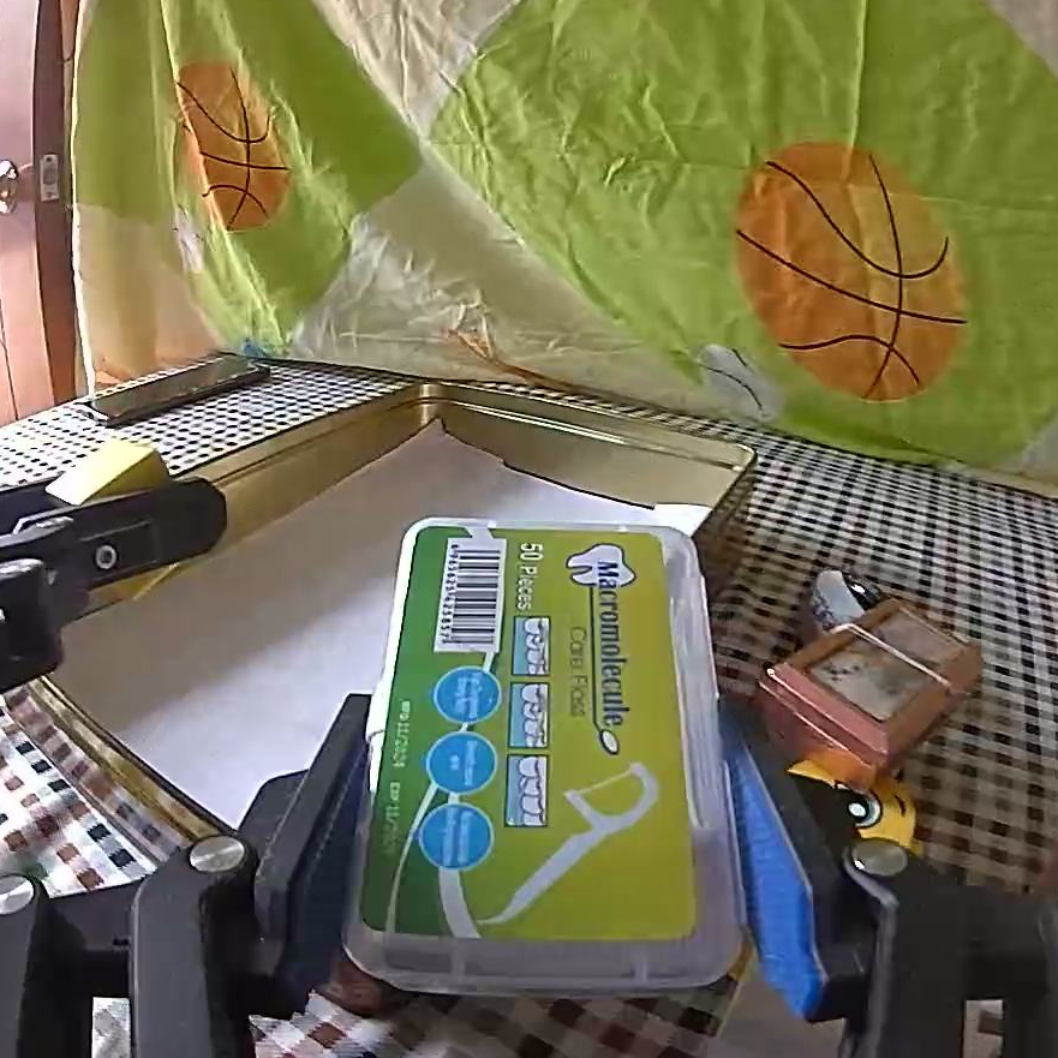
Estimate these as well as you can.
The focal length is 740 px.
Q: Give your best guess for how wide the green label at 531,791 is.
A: 4 cm
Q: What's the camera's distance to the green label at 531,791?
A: 9 cm
